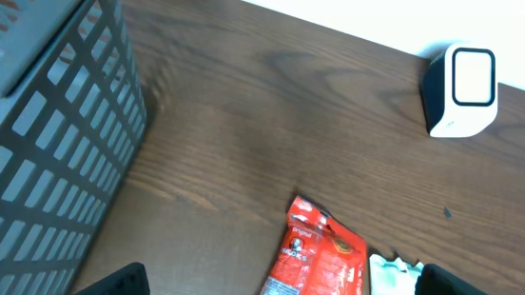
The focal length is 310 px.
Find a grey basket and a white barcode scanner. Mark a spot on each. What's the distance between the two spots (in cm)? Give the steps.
Grey basket: pixel (61, 113), depth ≈ 20.2 cm
White barcode scanner: pixel (458, 88), depth ≈ 44.5 cm
Gap in the image plane ≈ 41.2 cm
Depth gap = 44.5 − 20.2 = 24.3 cm
Straight-line distance = √(gap in the image plane² + depth gap²) = √(41.2² + 24.3²) = 47.8 cm
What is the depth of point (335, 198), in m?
0.443
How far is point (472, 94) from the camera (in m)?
0.448
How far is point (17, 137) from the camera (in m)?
0.168
